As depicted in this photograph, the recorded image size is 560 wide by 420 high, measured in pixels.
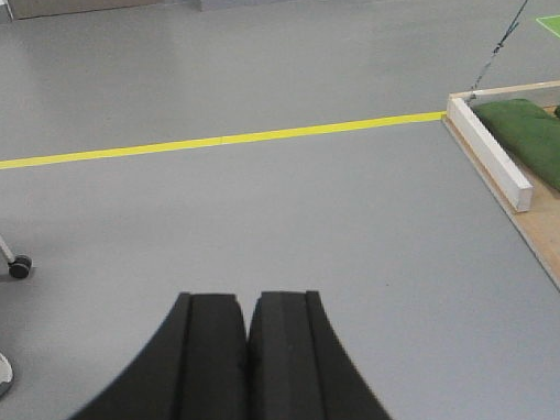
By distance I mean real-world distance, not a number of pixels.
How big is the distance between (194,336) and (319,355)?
0.083ft

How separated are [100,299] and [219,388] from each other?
1.360 metres

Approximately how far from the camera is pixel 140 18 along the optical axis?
3.084 metres

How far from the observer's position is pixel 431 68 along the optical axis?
2.234 meters

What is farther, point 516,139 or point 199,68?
point 199,68

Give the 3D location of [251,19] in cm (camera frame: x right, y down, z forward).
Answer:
(-15.4, -102.6, 289.7)

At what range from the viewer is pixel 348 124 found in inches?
76.37

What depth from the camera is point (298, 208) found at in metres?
1.594

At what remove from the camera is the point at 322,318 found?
0.468 feet

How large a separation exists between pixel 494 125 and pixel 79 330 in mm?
1327

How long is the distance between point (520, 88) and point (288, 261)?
1025 mm

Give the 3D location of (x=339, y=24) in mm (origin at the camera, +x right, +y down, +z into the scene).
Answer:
(294, -921, 2705)

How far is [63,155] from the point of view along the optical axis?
6.412 ft

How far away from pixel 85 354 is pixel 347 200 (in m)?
0.818

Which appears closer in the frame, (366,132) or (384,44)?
(366,132)

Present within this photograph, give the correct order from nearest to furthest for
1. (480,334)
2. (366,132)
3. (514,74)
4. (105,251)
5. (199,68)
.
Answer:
(480,334) → (105,251) → (366,132) → (514,74) → (199,68)

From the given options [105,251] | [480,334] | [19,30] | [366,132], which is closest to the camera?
[480,334]

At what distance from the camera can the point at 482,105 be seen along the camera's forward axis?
1799 mm

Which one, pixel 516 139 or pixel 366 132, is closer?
pixel 516 139

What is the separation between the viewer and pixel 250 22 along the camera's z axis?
112.34 inches

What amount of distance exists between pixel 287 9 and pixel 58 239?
1.940m

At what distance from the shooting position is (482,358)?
115.4 centimetres

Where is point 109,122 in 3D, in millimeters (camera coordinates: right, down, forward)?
(-679, -348, 2129)
